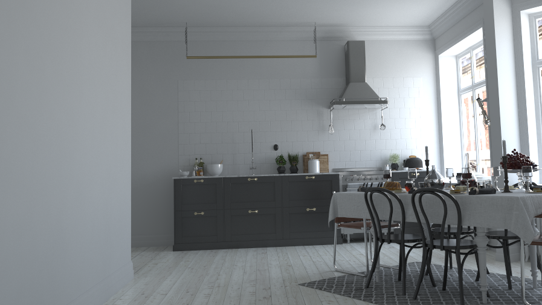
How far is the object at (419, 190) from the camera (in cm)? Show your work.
Endpoints: (408, 193), (434, 188)
Actual size ≈ 22.8 cm
Size in the image = √((434 - 408)² + (193 - 188)²) = 26 px
Focal length ≈ 540 px
Distance = focal length × actual size / size in the image = 540 × 22.8 / 26 = 473.5 cm
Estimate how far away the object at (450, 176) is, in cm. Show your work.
Endpoints: (449, 167), (450, 190)
Actual size ≈ 21.8 cm
Size in the image = √((450 - 449)² + (190 - 167)²) = 23 px
Distance = focal length × actual size / size in the image = 540 × 21.8 / 23 = 511.8 cm
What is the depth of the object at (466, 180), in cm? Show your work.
Endpoints: (469, 167), (467, 191)
Actual size ≈ 20.3 cm
Size in the image = √((469 - 467)² + (191 - 167)²) = 24 px
Distance = focal length × actual size / size in the image = 540 × 20.3 / 24 = 456.8 cm
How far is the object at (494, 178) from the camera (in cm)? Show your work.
Endpoints: (497, 166), (498, 190)
Actual size ≈ 21.9 cm
Size in the image = √((498 - 497)² + (190 - 166)²) = 24 px
Distance = focal length × actual size / size in the image = 540 × 21.9 / 24 = 492.8 cm
